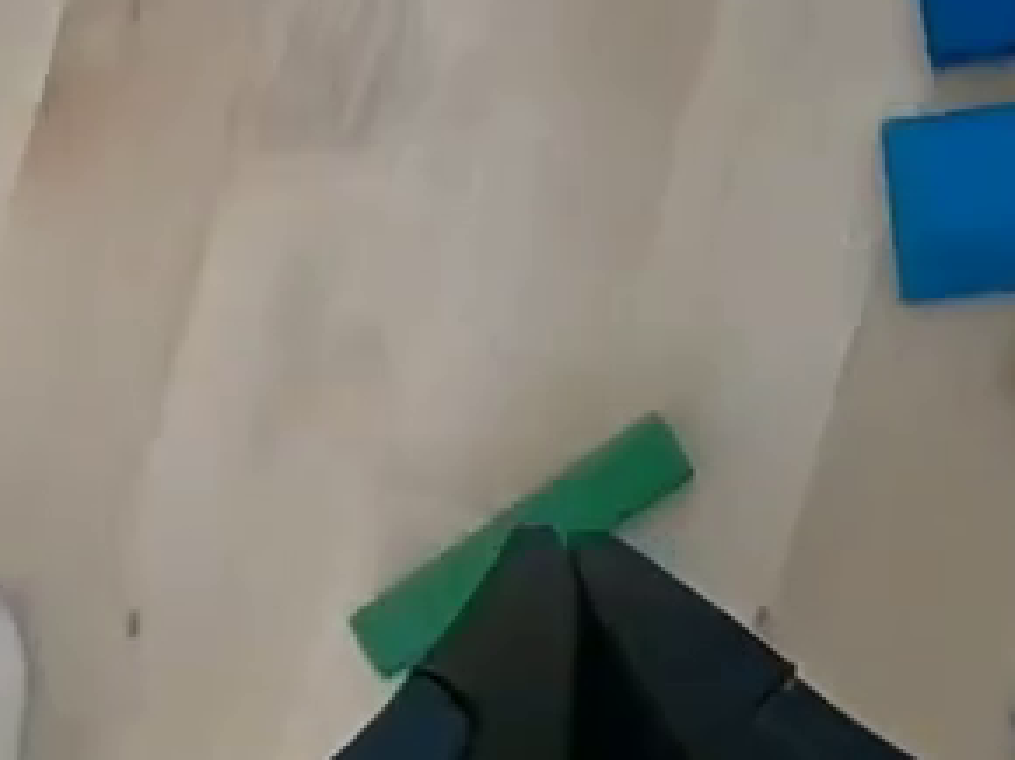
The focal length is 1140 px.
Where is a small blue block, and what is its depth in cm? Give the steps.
Location: (981, 166)
Opposite edges: (974, 111), (994, 292)
Size in the image = √((994 - 974)² + (292 - 111)²) = 182 px
Actual size ≈ 3.6 cm
Distance from the camera = focal length · actual size / size in the image = 1140 · 3.6 / 182 = 22.5 cm
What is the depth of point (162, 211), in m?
0.255
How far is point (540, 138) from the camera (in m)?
0.245
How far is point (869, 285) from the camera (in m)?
0.237
